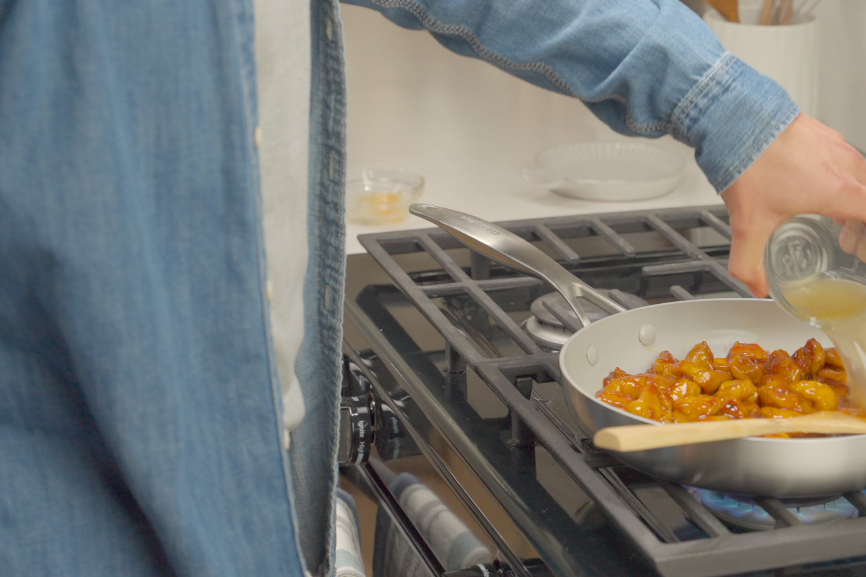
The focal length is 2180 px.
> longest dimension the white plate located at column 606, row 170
0.16 m.
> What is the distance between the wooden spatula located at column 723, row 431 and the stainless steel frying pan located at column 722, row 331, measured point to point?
0.28 m.
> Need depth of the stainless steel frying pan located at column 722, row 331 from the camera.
1.63 m.
